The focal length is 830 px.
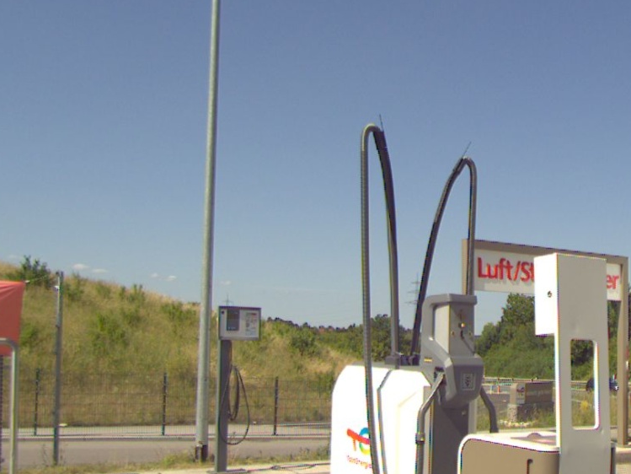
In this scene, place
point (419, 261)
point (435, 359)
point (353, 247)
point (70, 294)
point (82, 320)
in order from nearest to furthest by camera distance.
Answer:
1. point (435, 359)
2. point (353, 247)
3. point (419, 261)
4. point (82, 320)
5. point (70, 294)

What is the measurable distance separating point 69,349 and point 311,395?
10.1 metres

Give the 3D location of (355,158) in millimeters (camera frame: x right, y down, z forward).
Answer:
(248, -444, 5005)

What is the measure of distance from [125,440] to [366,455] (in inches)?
490

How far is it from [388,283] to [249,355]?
31850 mm

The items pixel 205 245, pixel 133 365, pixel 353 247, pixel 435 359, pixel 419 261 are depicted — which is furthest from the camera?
pixel 133 365

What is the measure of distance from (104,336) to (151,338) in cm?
179

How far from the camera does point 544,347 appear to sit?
11.6 feet

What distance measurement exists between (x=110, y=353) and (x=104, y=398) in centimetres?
352

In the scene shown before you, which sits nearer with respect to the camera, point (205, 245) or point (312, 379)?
point (205, 245)

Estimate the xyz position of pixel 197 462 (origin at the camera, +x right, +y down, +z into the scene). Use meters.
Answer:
(-1.11, 2.05, 7.85)

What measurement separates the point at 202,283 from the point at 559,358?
17.3 feet

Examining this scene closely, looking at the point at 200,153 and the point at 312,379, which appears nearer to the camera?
the point at 200,153

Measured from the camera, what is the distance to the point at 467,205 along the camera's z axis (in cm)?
542

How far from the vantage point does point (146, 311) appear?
43.9 m

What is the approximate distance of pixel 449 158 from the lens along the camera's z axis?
217 inches

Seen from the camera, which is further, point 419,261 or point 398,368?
point 419,261

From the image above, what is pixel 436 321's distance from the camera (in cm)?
470

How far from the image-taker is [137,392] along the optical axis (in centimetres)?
2984

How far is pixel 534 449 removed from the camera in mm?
3602

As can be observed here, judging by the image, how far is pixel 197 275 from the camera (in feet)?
27.5

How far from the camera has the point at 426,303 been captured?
4.77 meters

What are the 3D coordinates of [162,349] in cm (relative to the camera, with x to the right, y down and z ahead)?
(-614, 442, 3435)
